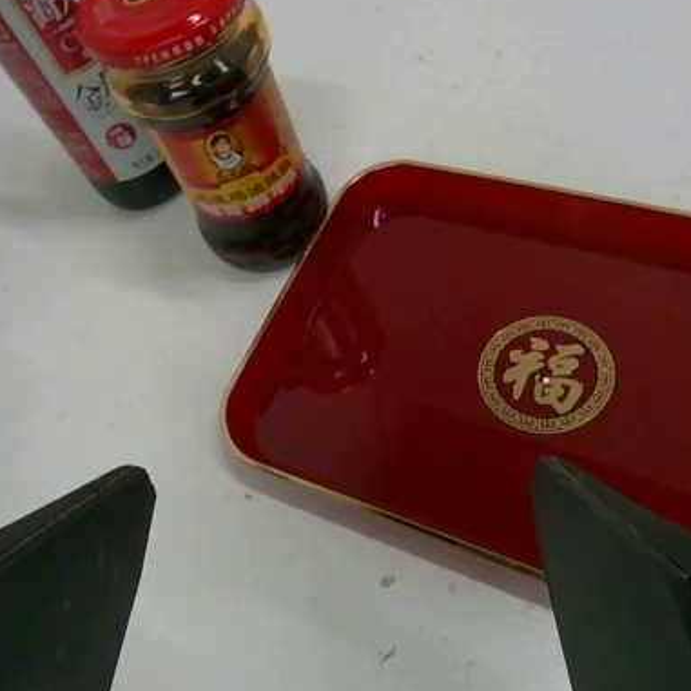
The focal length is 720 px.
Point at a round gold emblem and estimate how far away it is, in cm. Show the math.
Position in the image: (545, 369)
Endpoints: (479, 374), (613, 374)
Size in the image = 613 - 479 = 134 px
True size ~ 5.5 cm
Depth = focal length * true size / size in the image = 720 * 5.5 / 134 = 29.6 cm
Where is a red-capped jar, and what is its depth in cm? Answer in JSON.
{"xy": [169, 20], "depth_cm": 24.3}
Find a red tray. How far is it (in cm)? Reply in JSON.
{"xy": [472, 325], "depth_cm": 31.6}
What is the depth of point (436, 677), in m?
0.25
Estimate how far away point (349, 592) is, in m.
0.28
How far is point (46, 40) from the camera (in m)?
0.30
